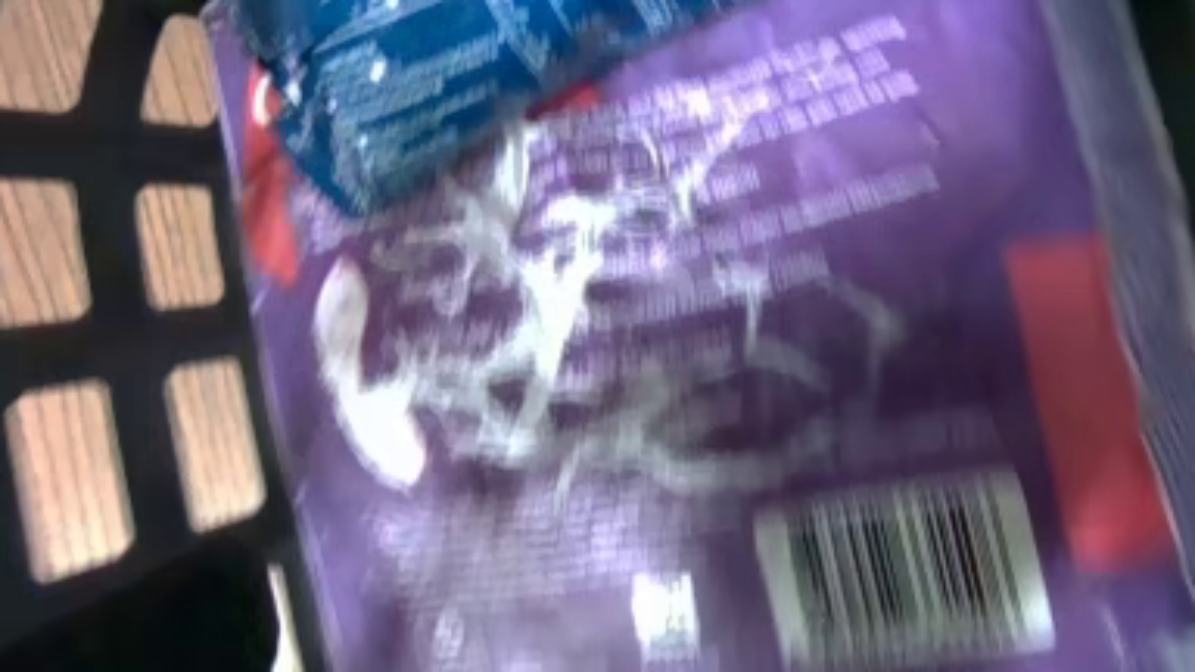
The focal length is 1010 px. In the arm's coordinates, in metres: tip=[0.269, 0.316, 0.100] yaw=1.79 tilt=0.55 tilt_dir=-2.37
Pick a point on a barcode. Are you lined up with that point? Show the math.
Barcode: pixel (904, 577)
Going straight down, the gripper lands at: (806, 525)
Offset right in the picture: about 0.012 m
Offset up in the picture: about -0.005 m
Picture right, in the arm's axes = (cos(yaw), sin(yaw)) = (cos(1.79), sin(1.79)) = (-0.217, 0.976)
Picture up, in the arm's axes = (-sin(yaw), cos(yaw)) = (-0.976, -0.217)
Move = offset right * picture right + offset up * picture up = 0.012 * (-0.217, 0.976) + (-0.005) * (-0.976, -0.217) = (0.002, 0.013) m
New position = tip + move = (0.269, 0.316) + (0.002, 0.013) = (0.271, 0.329) m
Distance to move = sqrt(0.002^2 + 0.013^2) = 0.013 m
Lined up (within 0.02 m)? 0.013 < 0.02, so yes
